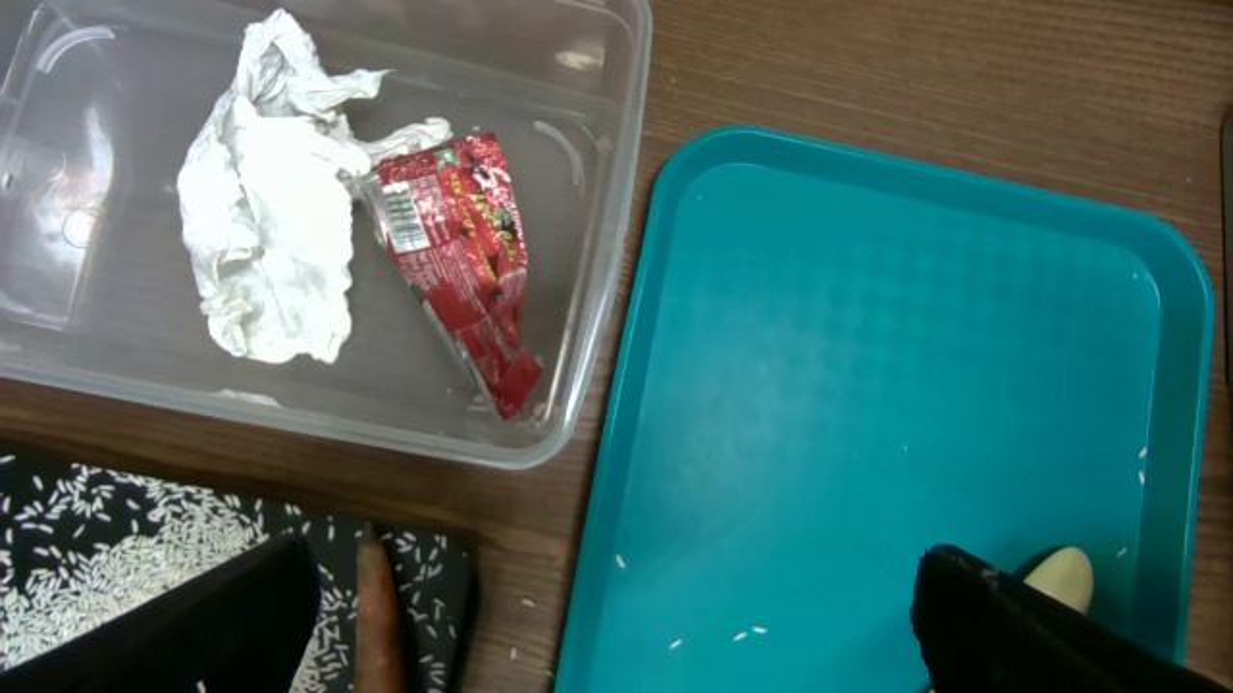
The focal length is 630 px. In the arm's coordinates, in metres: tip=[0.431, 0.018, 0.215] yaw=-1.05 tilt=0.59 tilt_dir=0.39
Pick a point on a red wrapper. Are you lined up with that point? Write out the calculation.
Red wrapper: at (438, 191)
Spot straight below the gripper: (578, 471)
Gap right in the picture ≈ -0.069 m
Gap up in the picture ≈ 0.131 m
Picture right, in the arm's axes = (cos(yaw), sin(yaw)) = (cos(-1.05), sin(-1.05)) = (0.498, -0.867)
Picture up, in the arm's axes = (-sin(yaw), cos(yaw)) = (0.867, 0.498)
Move = gap right · picture right + gap up · picture up = -0.069 · (0.498, -0.867) + 0.131 · (0.867, 0.498) = (0.079, 0.125) m
Target = tip + move = (0.431, 0.018) + (0.079, 0.125) = (0.510, 0.143) m
Length of the move = √(0.079² + 0.125²) = 0.148 m
Lined up (within 0.02 m)? 0.148 ≥ 0.02, so no
